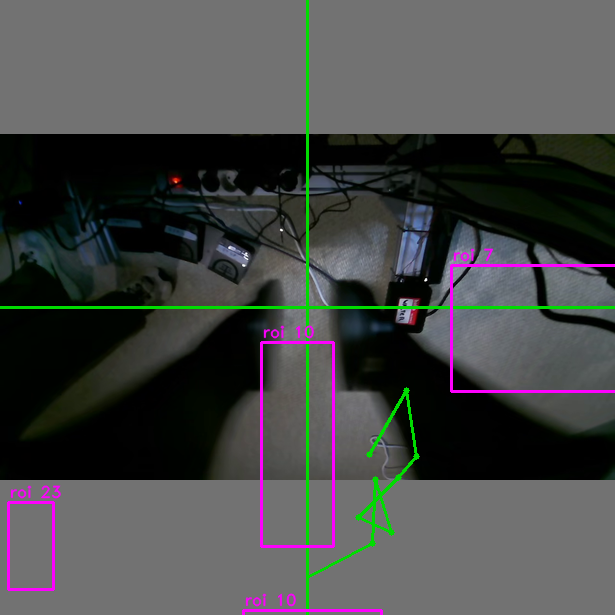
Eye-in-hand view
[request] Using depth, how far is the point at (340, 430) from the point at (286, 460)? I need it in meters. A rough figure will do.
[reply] 0.29
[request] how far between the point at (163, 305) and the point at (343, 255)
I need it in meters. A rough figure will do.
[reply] 0.55
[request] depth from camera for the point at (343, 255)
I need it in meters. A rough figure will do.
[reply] 0.66
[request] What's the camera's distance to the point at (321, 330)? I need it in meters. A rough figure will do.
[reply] 0.76
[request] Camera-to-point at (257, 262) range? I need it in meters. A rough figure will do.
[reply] 0.69
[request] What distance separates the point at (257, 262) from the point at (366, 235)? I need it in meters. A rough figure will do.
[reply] 0.29
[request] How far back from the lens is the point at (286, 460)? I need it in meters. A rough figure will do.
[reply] 1.04
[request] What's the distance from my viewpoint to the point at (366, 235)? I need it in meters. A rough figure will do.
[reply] 0.63
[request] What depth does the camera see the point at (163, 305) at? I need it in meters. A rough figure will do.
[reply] 0.77
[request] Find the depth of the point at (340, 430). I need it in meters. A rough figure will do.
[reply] 0.93
